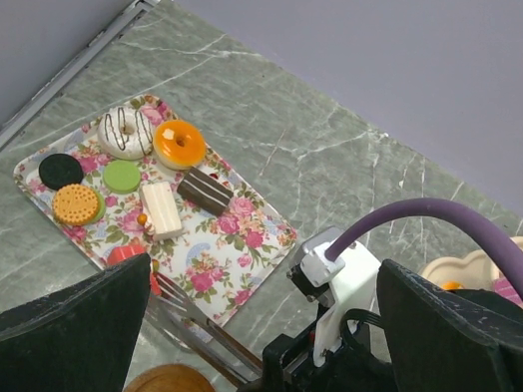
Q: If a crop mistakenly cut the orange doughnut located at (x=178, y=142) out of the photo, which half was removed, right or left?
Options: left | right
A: left
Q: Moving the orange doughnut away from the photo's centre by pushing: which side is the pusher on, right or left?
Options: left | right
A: right
